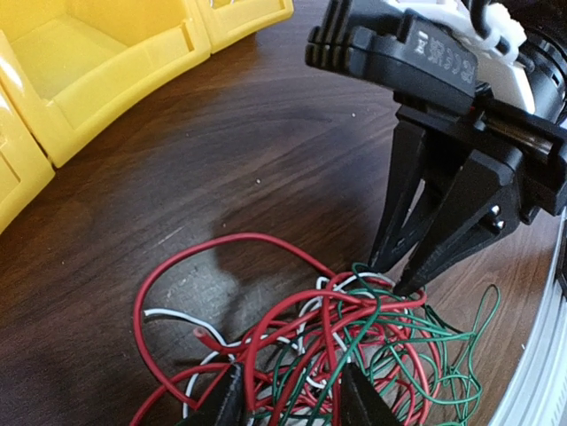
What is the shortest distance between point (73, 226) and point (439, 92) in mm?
163

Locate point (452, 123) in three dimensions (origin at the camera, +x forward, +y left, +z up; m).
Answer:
(0.116, -0.073, 0.044)

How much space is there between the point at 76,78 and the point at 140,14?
61 millimetres

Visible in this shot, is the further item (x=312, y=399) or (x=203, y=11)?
(x=203, y=11)

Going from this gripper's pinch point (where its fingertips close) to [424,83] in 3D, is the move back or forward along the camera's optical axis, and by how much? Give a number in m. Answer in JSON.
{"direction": "back", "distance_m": 0.026}

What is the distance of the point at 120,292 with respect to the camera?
0.120 meters

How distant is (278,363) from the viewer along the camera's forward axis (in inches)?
4.74

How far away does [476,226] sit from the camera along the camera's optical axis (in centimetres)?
13.4

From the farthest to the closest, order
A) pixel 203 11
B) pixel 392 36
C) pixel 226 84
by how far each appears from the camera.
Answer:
pixel 226 84 → pixel 203 11 → pixel 392 36

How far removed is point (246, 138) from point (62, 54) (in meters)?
0.163

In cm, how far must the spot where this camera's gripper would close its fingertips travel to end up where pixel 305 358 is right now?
2.1

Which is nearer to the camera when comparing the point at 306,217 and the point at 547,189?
the point at 547,189

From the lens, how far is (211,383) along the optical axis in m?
0.110

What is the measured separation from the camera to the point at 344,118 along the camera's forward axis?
0.757 feet

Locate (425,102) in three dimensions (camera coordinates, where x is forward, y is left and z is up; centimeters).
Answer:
(7.6, -3.9, 3.5)

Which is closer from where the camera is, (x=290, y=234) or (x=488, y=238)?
(x=488, y=238)

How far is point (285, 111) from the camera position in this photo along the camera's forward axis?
209 mm

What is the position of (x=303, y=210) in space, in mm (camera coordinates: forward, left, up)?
(177, -7, 7)

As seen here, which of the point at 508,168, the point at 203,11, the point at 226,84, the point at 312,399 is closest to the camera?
the point at 508,168

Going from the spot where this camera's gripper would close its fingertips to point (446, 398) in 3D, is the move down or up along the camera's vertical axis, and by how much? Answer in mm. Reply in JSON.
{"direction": "down", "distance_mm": 66}

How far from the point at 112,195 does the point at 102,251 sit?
31 mm

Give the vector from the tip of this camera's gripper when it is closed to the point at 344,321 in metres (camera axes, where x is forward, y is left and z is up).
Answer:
(0.026, -0.021, 0.011)

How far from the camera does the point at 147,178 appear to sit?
148 mm

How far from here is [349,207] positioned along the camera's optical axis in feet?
0.630

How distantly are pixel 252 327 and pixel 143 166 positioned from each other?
0.103 metres

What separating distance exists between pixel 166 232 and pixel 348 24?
122 millimetres

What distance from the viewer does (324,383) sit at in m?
0.126
